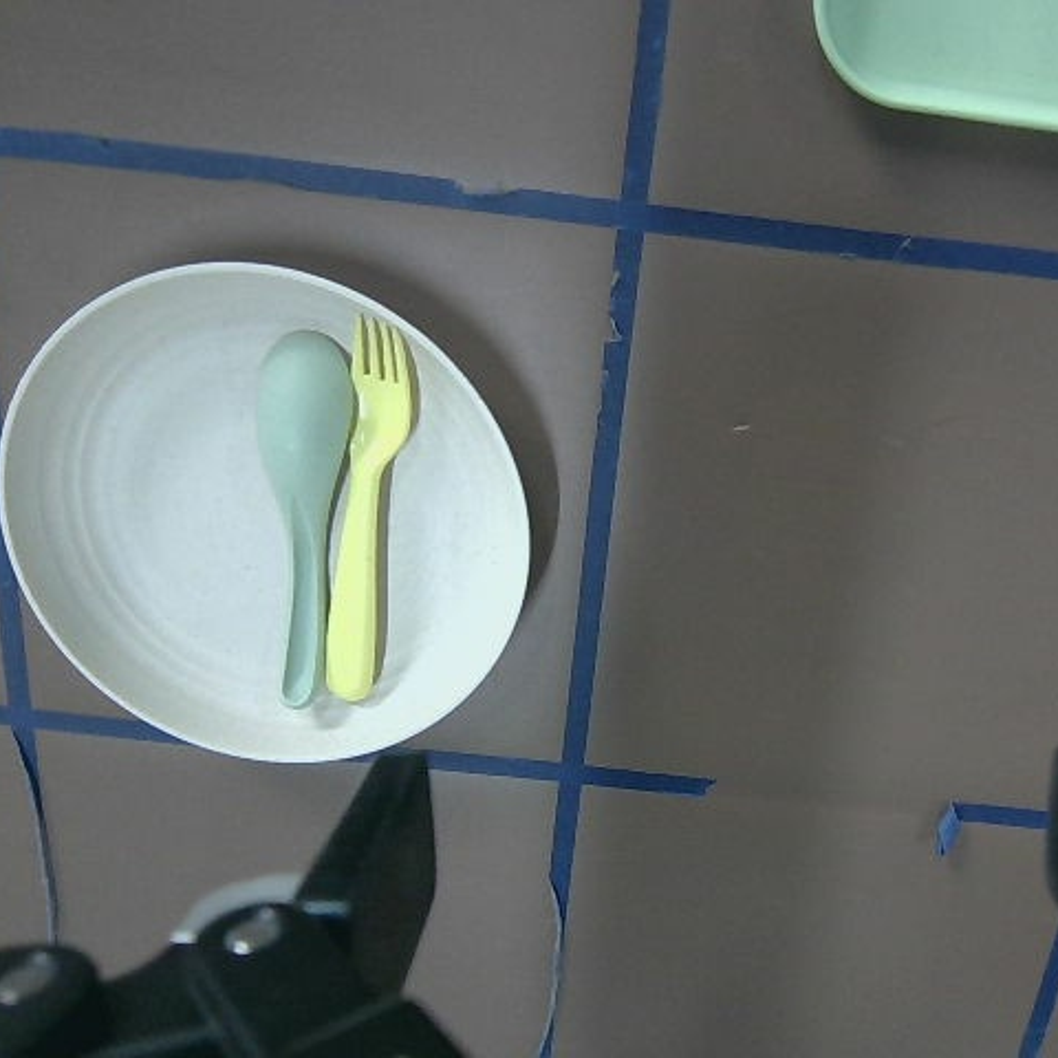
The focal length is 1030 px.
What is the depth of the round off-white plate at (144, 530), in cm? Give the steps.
Actual size: about 19.8 cm
Edges: (70, 320), (455, 705)
Apparent size = sqrt((455 - 70)^2 + (705 - 320)^2) = 544 px
Distance from the camera = focal length * actual size / apparent size = 1030 * 19.8 / 544 = 37.5 cm
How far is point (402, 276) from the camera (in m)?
0.381
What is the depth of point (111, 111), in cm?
36.1
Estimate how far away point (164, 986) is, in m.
0.097
